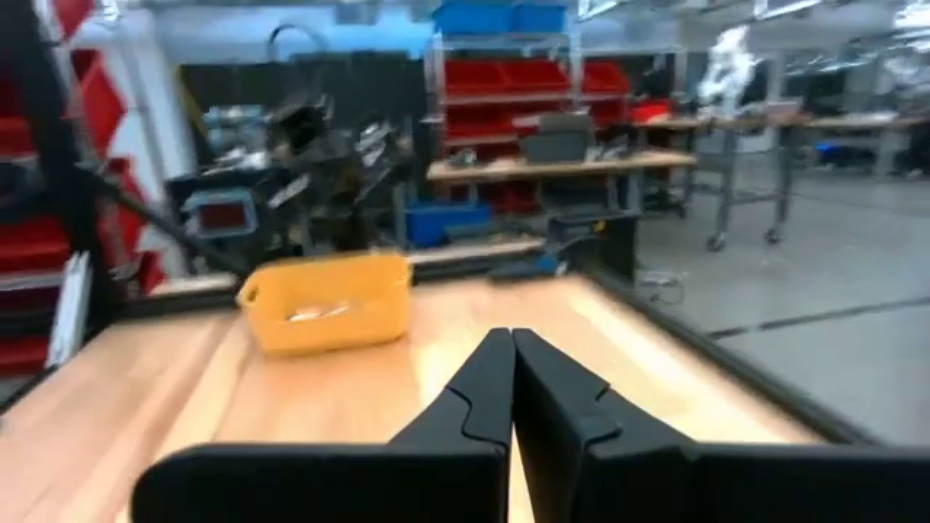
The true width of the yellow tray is 0.191 m.
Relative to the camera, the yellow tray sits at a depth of 0.679 m.
